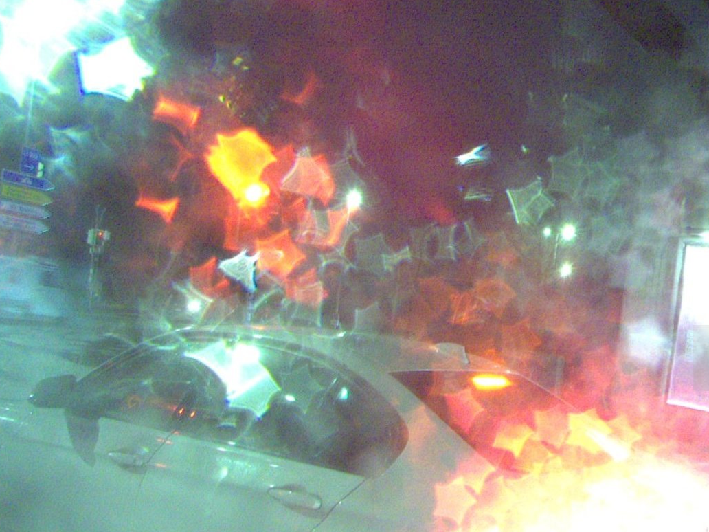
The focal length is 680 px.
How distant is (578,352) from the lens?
45.0 ft

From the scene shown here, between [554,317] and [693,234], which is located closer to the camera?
[693,234]

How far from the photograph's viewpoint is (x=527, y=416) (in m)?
3.02

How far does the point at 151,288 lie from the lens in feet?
171

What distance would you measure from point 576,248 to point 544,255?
67.3 inches

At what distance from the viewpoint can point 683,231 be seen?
31.8 feet

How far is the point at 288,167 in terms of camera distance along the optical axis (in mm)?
65587

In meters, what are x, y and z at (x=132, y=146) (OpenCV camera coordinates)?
(-17.71, -9.20, 61.17)

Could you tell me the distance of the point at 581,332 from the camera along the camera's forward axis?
1477 centimetres

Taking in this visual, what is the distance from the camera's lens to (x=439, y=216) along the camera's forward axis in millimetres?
30574

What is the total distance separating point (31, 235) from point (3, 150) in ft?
9.57

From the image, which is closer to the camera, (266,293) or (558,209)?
(266,293)

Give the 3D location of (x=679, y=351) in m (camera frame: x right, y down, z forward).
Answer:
(5.10, 1.27, 9.95)

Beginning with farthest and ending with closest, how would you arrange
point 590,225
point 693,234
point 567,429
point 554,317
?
point 590,225 > point 554,317 > point 693,234 > point 567,429

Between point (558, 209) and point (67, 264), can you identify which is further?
point (67, 264)

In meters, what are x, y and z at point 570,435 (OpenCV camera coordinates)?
(1.00, 0.76, 3.01)

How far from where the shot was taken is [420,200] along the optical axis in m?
29.8

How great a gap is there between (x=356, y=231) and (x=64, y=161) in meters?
50.9

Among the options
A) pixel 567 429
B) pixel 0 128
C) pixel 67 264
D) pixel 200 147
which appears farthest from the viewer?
pixel 200 147

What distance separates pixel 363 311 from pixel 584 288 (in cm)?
5389

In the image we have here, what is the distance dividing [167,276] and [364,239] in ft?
94.0

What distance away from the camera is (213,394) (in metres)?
4.09

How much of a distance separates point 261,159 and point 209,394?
199 ft
